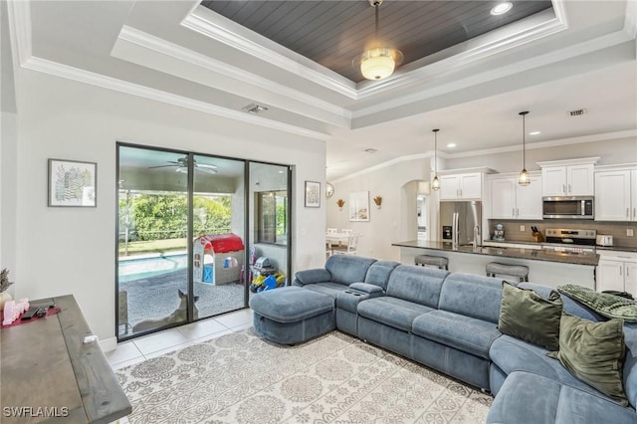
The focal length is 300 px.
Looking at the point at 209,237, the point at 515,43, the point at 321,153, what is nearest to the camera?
the point at 515,43

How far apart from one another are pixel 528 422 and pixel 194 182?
408 cm

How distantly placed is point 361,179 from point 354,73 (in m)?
5.25

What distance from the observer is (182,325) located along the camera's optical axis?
13.0ft

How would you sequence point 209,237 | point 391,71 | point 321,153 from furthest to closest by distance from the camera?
point 321,153 > point 209,237 > point 391,71

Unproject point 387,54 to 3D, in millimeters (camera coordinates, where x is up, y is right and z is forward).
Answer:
(1299, 570, 2463)

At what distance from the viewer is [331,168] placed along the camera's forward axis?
8.87 meters

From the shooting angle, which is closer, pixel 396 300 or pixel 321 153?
pixel 396 300

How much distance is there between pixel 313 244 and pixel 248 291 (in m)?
1.42

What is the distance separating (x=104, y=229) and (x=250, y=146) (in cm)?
220

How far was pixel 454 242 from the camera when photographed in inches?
234

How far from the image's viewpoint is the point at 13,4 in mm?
1867

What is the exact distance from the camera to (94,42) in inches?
102

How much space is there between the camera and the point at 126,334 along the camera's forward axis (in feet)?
11.6

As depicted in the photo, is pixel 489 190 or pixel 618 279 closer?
pixel 618 279

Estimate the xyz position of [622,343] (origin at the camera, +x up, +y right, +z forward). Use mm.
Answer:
(-845, 1947, 1915)

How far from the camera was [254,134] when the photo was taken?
4625 millimetres

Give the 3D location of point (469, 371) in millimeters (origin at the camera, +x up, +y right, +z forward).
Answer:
(-1385, 1307, 2592)

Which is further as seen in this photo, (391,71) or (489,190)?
(489,190)

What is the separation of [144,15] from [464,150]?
653 cm

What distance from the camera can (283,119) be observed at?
4.62 m

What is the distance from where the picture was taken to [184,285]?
4.07 meters

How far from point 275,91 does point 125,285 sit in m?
3.04
